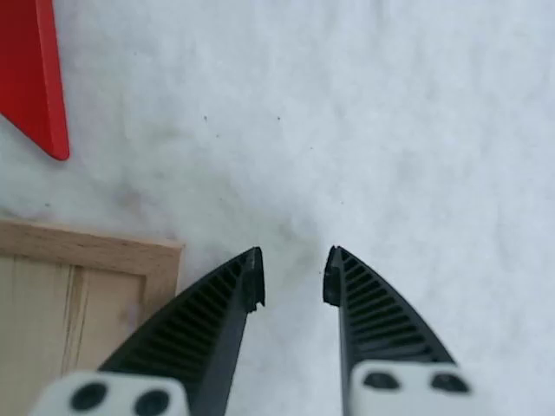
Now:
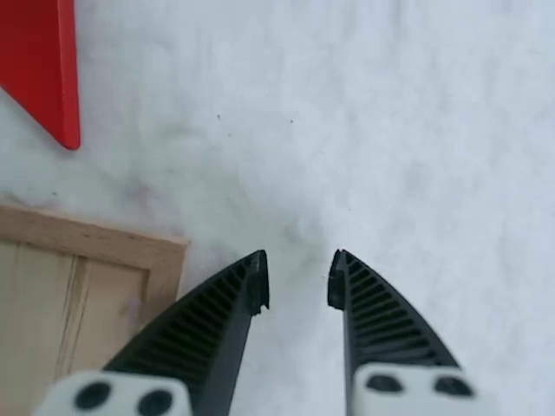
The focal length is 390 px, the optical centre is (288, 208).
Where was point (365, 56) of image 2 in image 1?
[349, 49]
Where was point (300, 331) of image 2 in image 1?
[300, 328]
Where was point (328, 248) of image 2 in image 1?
[323, 244]
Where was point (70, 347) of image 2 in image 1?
[72, 356]
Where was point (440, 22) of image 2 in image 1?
[423, 11]
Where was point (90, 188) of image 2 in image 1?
[82, 197]
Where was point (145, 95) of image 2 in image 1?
[131, 101]
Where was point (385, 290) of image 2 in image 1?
[380, 287]
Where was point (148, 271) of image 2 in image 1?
[144, 277]
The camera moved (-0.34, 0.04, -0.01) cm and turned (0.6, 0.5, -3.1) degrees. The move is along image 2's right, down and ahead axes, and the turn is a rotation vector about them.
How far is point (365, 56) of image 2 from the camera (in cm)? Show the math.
Same point in image 1: (349, 49)
Lens distortion: small
Without the rotation = (349, 49) rotated by (-0.6, -0.5, 3.1) degrees = (354, 57)
Shift in x = 354 - 365 = -11 px
Pixels from centre = 354 - 288 = 66 px
Depth = (focal length × move right - pixels from centre × move ahead) / shift = (390 × (-0.34) - 66 × (-0.01)) / (-11) = (-132.6 - (-0.66)) / (-11) = -131.94 / (-11) = 12.0 cm
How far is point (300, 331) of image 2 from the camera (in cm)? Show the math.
Same point in image 1: (300, 328)
Lens distortion: small
Without the rotation = (300, 328) rotated by (-0.6, -0.5, 3.1) degrees = (290, 333)
Shift in x = 290 - 300 = -10 px
Pixels from centre = 290 - 288 = 2 px
Depth = (focal length × move right - pixels from centre × move ahead) / shift = (390 × (-0.34) - 2 × (-0.01)) / (-10) = (-132.6 - (-0.02)) / (-10) = -132.58 / (-10) = 13.3 cm
